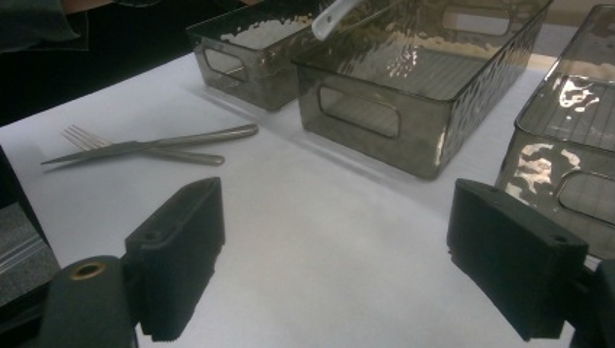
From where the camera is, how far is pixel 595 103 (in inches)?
12.48

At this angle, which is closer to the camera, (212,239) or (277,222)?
(212,239)

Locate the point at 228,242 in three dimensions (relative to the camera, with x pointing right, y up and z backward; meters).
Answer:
(-0.060, -0.053, -0.240)

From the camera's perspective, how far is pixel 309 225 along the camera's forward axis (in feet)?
0.80

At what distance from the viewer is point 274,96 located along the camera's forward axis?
361 millimetres

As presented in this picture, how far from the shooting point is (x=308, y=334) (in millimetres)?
185

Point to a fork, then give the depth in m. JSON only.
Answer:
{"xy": [183, 155], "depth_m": 0.323}

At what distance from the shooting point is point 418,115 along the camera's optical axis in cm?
23.0

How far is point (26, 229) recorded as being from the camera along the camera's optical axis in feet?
4.17

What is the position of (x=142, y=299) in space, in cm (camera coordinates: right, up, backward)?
(-3.5, -2.6, -6.6)

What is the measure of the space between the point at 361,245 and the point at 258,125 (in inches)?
7.59

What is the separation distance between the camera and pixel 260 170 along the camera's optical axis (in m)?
0.30

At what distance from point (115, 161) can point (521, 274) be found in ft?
1.21

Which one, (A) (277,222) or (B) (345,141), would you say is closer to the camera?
(A) (277,222)

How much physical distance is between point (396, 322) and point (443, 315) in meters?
0.03

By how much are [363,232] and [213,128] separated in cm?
21.9

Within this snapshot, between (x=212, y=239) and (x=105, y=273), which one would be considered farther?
(x=212, y=239)

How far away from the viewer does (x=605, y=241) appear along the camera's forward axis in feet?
0.61
